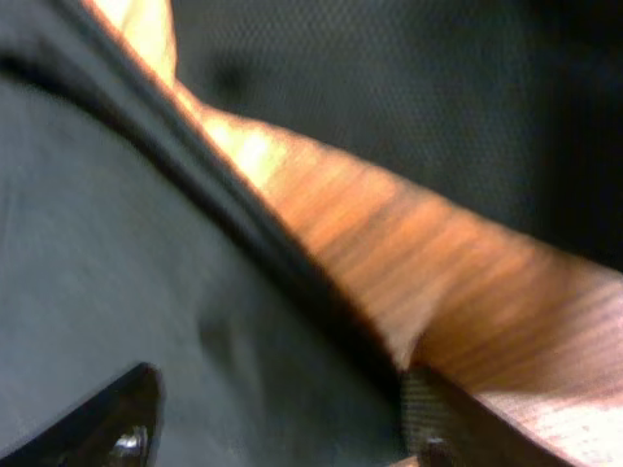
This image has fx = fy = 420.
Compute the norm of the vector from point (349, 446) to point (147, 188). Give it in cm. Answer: I'd say 9 cm.
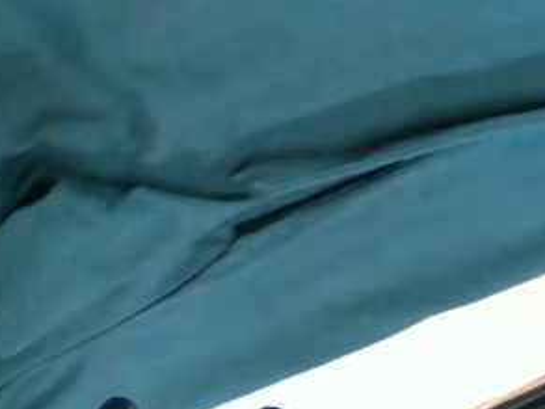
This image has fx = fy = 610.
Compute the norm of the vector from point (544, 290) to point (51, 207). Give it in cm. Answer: I'd say 31 cm.
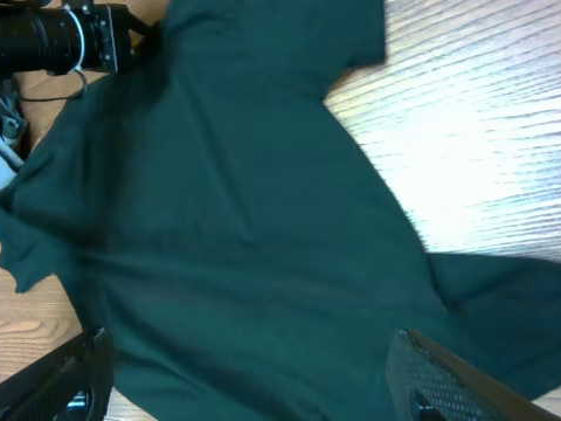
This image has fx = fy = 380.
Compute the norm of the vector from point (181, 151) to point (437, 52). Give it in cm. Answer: I'd say 28 cm.
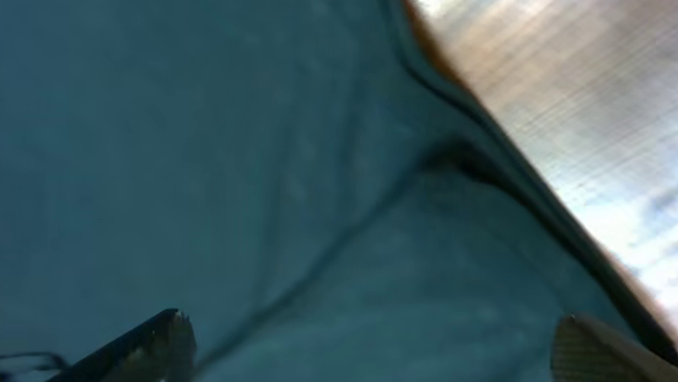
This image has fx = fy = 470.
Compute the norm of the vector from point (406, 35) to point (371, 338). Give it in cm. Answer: I'd say 16 cm.
